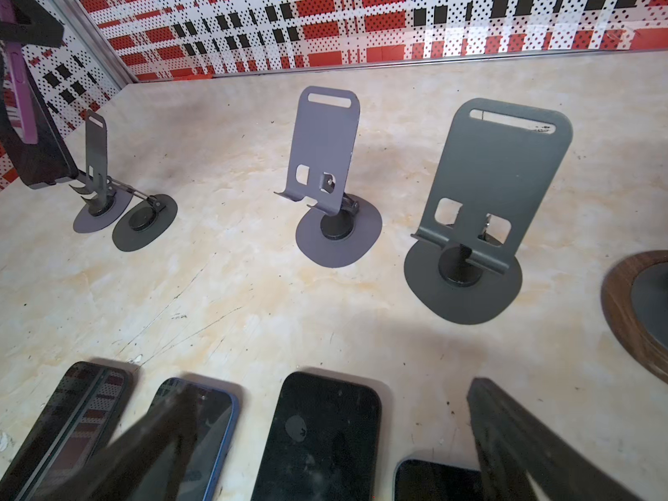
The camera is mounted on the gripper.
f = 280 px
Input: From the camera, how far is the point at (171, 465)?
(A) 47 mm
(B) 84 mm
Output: (B) 84 mm
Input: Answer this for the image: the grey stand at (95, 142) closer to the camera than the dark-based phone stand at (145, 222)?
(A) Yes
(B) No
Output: (A) Yes
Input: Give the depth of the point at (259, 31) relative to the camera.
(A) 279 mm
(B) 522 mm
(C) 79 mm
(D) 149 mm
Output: (B) 522 mm
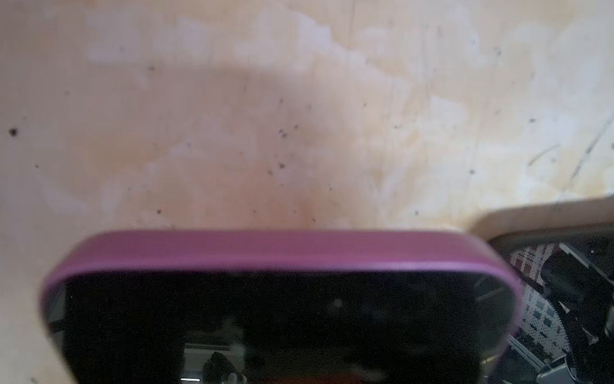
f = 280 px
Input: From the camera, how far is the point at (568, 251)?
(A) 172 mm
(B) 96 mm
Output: (B) 96 mm
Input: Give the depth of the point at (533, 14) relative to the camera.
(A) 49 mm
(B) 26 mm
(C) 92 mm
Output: (C) 92 mm
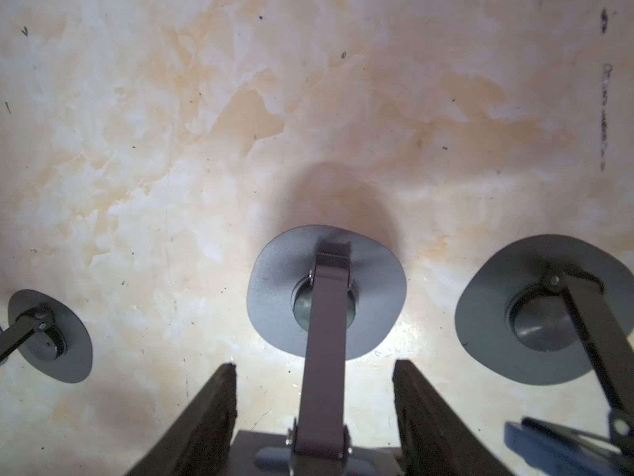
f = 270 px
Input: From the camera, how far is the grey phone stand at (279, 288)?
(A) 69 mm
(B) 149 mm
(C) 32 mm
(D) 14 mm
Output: (B) 149 mm
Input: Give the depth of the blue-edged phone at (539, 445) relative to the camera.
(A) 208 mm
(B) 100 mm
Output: (B) 100 mm
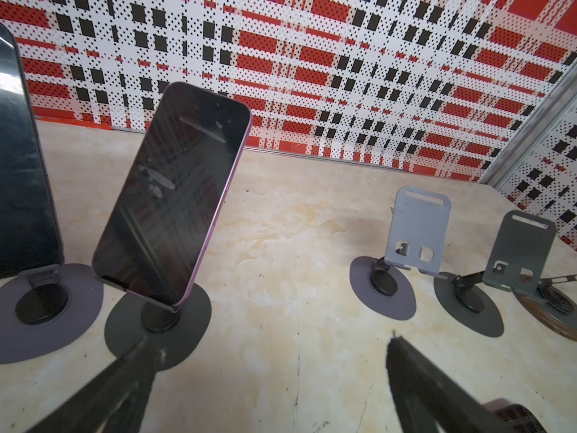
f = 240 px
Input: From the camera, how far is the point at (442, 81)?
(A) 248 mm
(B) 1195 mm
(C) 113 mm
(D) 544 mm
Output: (D) 544 mm
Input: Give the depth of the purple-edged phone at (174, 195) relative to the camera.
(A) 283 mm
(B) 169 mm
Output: (B) 169 mm
